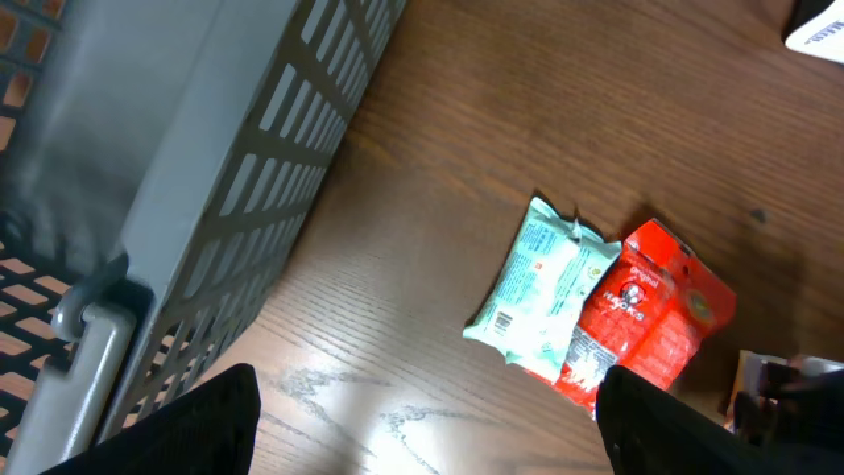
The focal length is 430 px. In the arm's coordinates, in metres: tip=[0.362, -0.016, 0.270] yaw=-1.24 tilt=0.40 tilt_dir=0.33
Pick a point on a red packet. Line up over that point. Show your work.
Red packet: pixel (661, 302)
Going straight down, the gripper lands at: (424, 257)
Error right in the image ≈ 0.187 m
Error up in the image ≈ -0.028 m
Image right, in the arm's axes = (cos(yaw), sin(yaw)) = (cos(-1.24), sin(-1.24)) = (0.325, -0.946)
Image up, in the arm's axes = (-sin(yaw), cos(yaw)) = (0.946, 0.325)
Move = error right × image right + error up × image up = 0.187 × (0.325, -0.946) + (-0.028) × (0.946, 0.325) = (0.034, -0.186) m
Target = tip + move = (0.362, -0.016) + (0.034, -0.186) = (0.396, -0.202) m
Distance to move = √(0.034² + (-0.186)²) = 0.189 m
Lined up before the move (within 0.02 m)? 0.189 ≥ 0.02, so no
